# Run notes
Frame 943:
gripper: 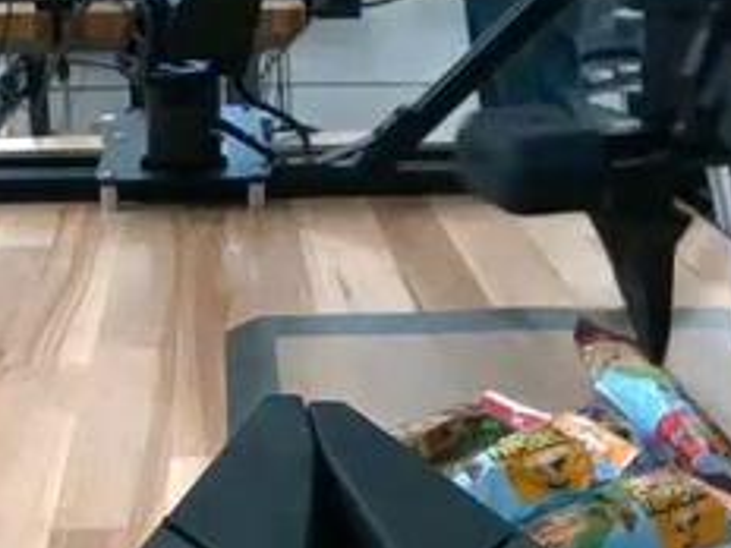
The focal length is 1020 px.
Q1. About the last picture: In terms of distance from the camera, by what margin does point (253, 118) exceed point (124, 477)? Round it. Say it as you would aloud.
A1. Fifteen inches.

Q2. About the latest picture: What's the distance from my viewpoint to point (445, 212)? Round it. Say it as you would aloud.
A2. Twenty-nine inches.

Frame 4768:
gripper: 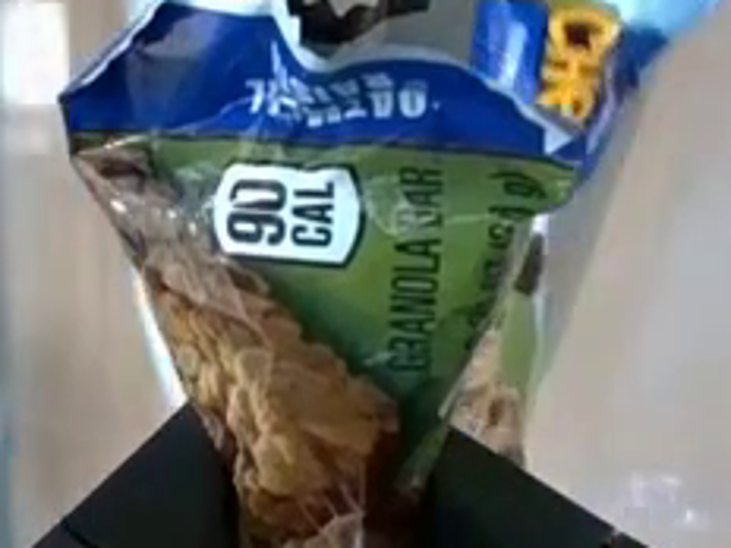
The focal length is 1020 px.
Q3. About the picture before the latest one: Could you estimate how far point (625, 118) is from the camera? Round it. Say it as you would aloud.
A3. Sixteen inches.

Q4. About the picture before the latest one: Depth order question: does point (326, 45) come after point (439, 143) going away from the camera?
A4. Yep.

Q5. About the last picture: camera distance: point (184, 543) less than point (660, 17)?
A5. Yep.

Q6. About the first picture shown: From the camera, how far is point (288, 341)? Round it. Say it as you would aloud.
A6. Twenty-one inches.

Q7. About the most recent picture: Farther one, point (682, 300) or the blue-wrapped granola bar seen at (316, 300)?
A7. Point (682, 300).

